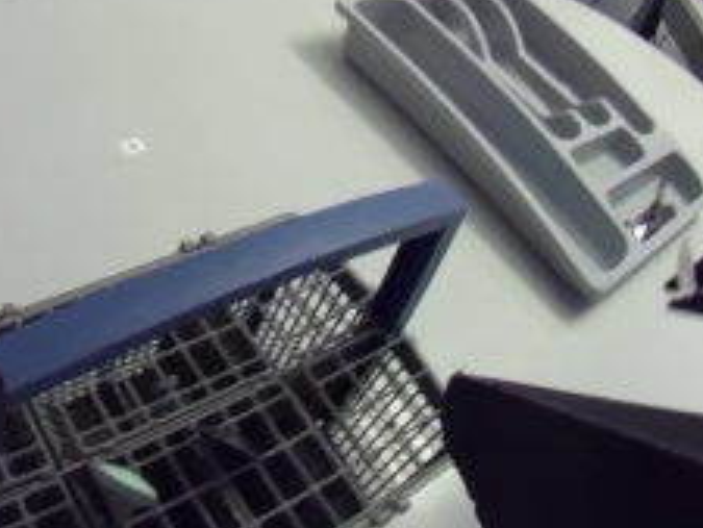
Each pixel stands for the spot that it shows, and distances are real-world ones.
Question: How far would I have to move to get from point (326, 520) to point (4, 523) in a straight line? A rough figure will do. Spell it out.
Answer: Twelve centimetres

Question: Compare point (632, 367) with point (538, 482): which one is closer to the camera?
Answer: Point (538, 482)

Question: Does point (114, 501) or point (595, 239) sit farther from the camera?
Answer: Point (595, 239)

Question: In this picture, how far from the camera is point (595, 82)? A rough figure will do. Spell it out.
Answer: Seventy-six centimetres

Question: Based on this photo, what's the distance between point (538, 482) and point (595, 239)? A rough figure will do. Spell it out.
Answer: Fifty-six centimetres

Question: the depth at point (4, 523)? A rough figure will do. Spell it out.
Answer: Twenty-two centimetres

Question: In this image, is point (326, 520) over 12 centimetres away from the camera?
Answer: Yes

